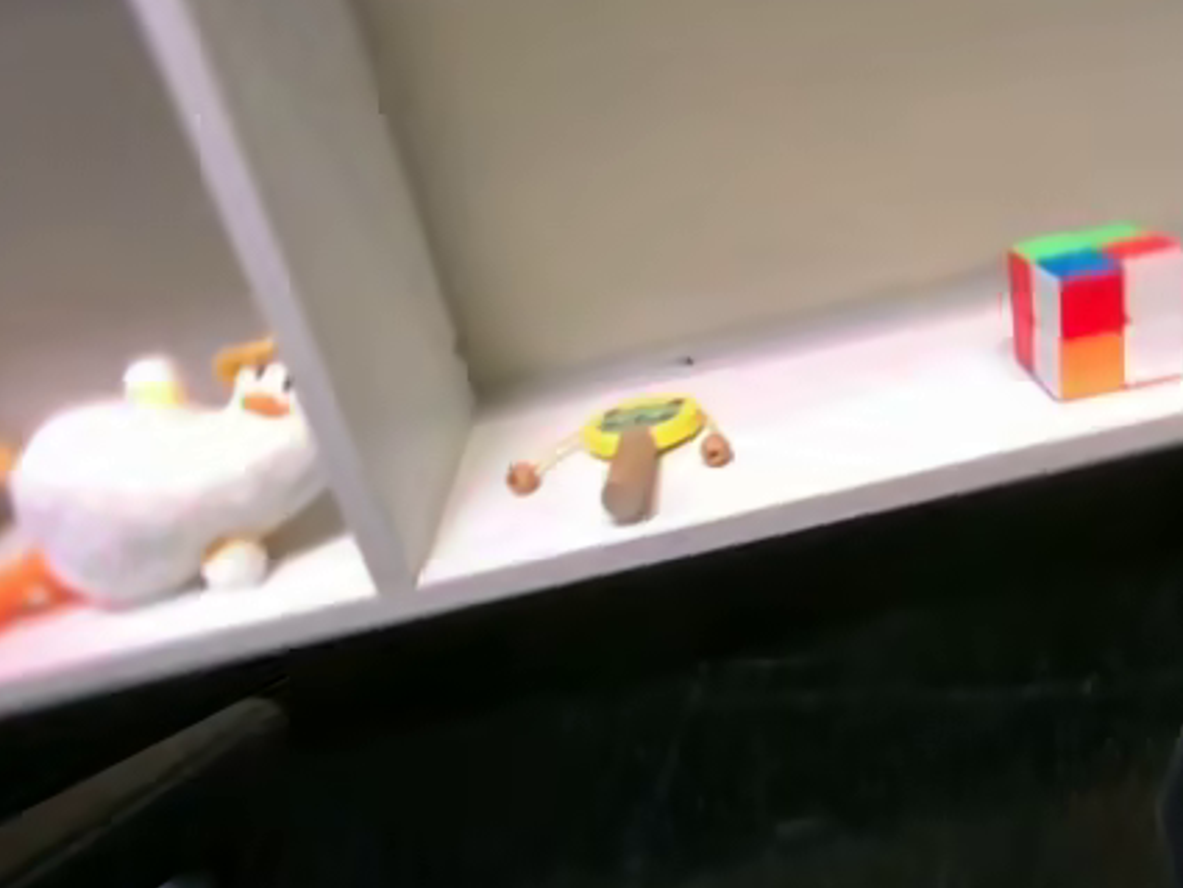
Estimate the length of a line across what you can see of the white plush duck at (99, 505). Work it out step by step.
Physical span ≈ 7.1 cm
Endpoints: (79, 408), (121, 604)
Apparent span = √((121 − 79)² + (604 − 408)²) = 200 px
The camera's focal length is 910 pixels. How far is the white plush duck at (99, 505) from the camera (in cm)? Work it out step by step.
Depth = focal length × physical span ÷ apparent span = 910 × 7.1 ÷ 200 = 32.3 cm
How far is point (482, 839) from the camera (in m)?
0.324
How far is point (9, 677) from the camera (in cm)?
30.8
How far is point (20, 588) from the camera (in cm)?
33.3
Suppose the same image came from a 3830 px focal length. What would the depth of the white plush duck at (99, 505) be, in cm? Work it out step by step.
Depth = focal length × physical span ÷ apparent span = 3830 × 7.1 ÷ 200 = 136.0 cm
